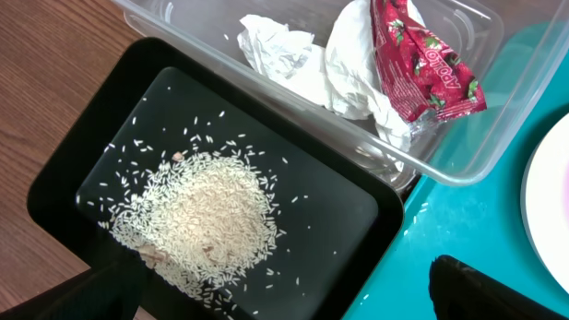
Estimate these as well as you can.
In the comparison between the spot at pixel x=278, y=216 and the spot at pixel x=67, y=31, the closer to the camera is the spot at pixel x=278, y=216.
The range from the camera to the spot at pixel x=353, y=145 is 25.9cm.
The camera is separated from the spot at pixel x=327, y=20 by 28.1cm.
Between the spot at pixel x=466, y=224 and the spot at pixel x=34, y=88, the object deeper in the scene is the spot at pixel x=34, y=88.
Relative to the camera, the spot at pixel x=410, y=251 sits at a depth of 25.3cm.
